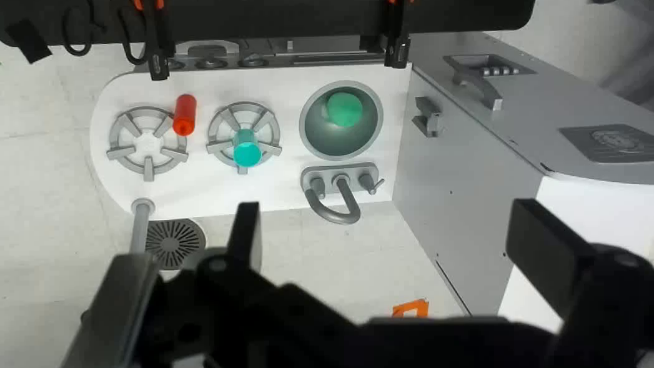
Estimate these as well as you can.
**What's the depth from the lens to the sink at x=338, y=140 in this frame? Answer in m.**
0.914 m

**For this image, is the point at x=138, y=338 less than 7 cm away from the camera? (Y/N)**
N

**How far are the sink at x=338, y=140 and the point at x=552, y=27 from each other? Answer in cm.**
94.6 cm

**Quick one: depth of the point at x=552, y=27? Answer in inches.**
56.8 in

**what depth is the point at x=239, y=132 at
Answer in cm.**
83.0 cm

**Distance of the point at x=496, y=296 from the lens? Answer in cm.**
68.7 cm

